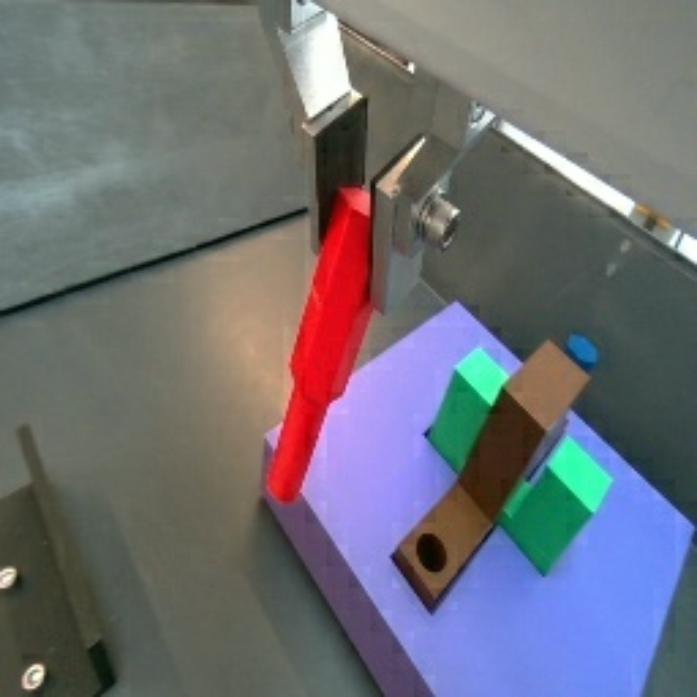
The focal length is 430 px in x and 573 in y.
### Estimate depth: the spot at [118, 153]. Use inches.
The spot at [118, 153] is at a depth of 16.8 in.

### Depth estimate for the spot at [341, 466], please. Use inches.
The spot at [341, 466] has a depth from the camera of 11.2 in.

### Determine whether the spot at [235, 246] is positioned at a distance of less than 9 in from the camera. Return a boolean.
False

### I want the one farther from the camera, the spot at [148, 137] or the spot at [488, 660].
Out of the spot at [148, 137] and the spot at [488, 660], the one further from the camera is the spot at [148, 137].

